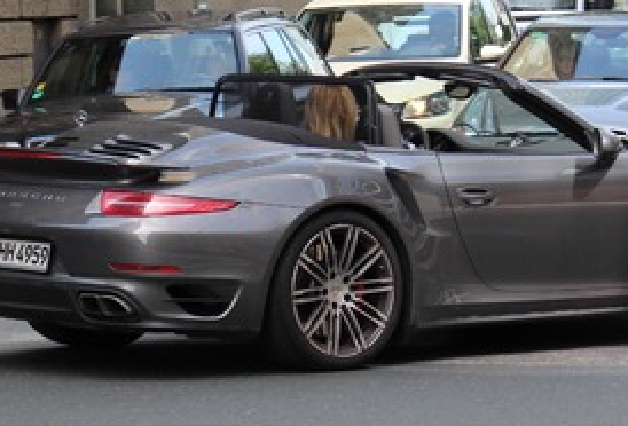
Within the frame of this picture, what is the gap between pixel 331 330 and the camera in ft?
39.0

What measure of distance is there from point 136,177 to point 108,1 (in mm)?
28754

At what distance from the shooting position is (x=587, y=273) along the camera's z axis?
12.8m

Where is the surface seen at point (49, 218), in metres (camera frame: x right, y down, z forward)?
(-1.03, 0.02, 11.60)

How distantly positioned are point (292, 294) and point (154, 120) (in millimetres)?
969

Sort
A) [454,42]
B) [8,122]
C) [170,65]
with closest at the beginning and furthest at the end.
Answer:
[8,122]
[170,65]
[454,42]

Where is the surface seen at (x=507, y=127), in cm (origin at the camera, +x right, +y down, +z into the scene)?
(85, -38, 1302)

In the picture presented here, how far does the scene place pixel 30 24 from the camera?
3718 cm

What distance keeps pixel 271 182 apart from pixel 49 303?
99 centimetres

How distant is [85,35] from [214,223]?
296 inches

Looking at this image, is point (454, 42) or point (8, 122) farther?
point (454, 42)

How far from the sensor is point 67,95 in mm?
18405

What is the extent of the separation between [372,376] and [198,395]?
0.87m

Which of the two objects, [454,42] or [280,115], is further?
[454,42]

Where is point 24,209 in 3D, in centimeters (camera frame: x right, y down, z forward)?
(-114, -1, 1170)

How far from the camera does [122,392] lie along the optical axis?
1134 cm

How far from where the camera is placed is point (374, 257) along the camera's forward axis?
11.9m

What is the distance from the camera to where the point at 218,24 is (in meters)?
19.1

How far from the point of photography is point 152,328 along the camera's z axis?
1163 cm

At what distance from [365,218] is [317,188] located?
0.30 m

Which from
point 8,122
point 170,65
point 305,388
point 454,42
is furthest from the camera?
point 454,42

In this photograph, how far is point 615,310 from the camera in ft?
42.3
